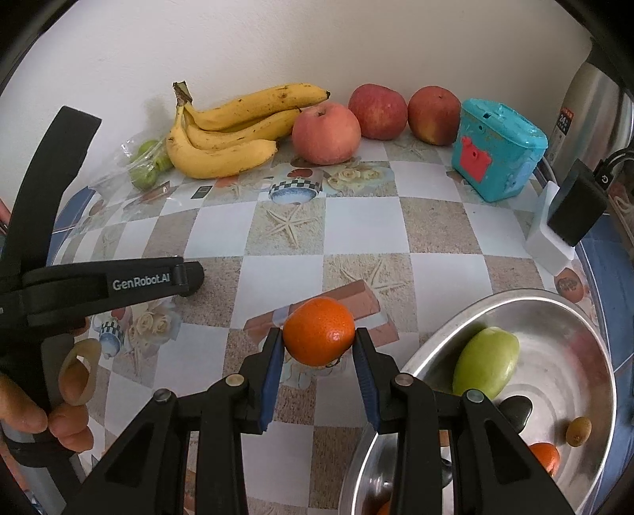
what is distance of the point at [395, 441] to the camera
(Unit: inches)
~4.3 in.
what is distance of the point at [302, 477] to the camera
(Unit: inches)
~4.3 in.
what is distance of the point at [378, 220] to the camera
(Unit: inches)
~7.6 in.
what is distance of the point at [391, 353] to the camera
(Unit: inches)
~5.6 in.
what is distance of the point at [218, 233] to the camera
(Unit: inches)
~8.3 in.
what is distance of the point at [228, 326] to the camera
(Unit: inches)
~6.6 in.
